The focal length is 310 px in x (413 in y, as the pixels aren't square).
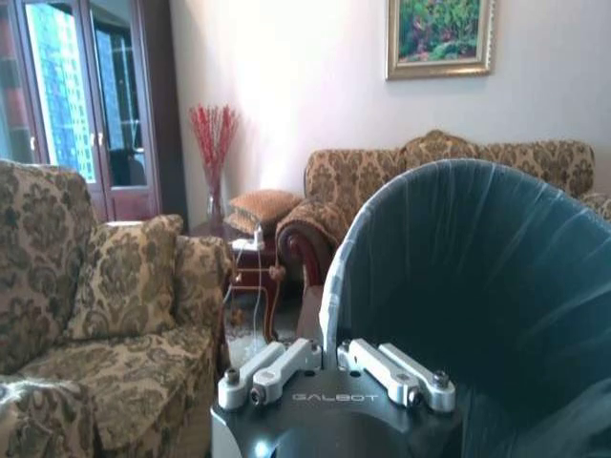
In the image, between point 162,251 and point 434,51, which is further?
point 434,51

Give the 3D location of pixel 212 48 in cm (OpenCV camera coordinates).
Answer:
(-83.0, -117.2, 264.0)

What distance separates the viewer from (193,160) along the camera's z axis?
9.147 ft

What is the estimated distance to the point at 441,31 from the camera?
2437 millimetres

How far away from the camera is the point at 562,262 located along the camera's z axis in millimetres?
233

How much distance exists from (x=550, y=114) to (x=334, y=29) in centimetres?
178.6

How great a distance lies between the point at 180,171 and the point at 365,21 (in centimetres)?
182.7

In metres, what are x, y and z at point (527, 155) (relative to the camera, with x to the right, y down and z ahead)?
(1.575, -0.412, 2.226)

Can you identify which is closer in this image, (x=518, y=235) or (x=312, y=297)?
(x=518, y=235)

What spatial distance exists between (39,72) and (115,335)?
2.195m

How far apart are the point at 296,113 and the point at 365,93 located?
58.6 centimetres

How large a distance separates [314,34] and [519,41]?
1.601 meters

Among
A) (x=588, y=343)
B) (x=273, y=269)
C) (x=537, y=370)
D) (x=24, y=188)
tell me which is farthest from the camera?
(x=273, y=269)

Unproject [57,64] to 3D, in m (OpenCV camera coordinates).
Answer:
(-1.955, -0.969, 2.393)

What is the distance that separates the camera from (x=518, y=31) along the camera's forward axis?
238.2cm

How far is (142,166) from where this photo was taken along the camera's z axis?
7.971ft

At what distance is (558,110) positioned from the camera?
242.5cm

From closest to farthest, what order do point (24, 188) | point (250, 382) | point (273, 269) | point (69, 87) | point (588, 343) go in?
point (250, 382) → point (588, 343) → point (24, 188) → point (273, 269) → point (69, 87)

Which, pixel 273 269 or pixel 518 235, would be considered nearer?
pixel 518 235

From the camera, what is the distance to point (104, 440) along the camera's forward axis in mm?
809

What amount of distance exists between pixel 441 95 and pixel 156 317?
2.372 meters

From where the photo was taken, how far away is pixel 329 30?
252.0 centimetres

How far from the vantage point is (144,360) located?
1.066 meters
